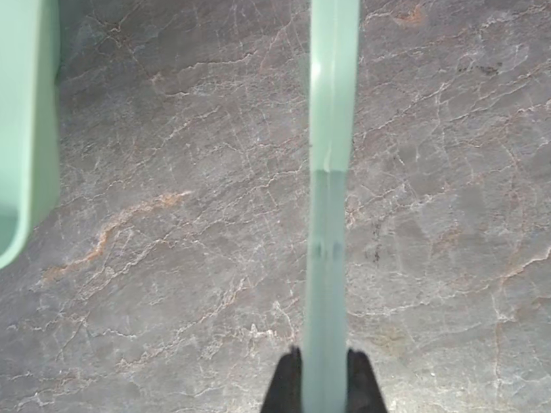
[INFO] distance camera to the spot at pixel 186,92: 38.1 cm
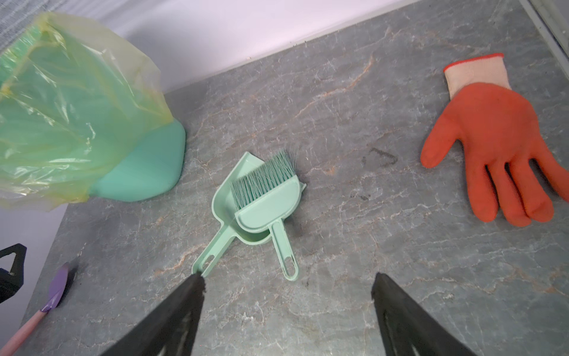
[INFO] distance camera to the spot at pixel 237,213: 33.0 cm
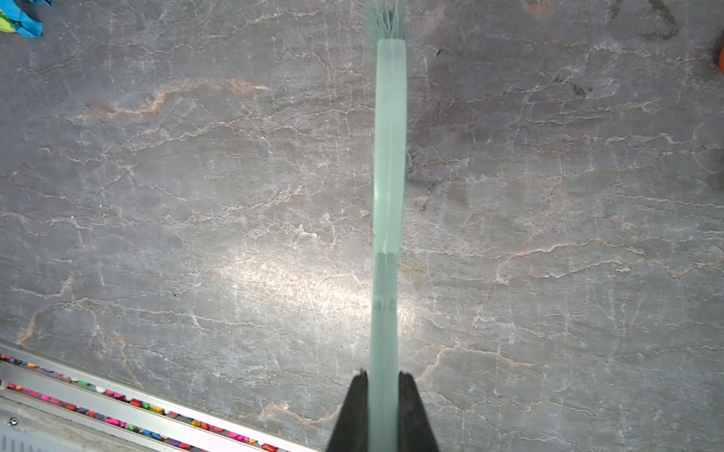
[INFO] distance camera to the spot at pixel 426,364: 27.1 cm
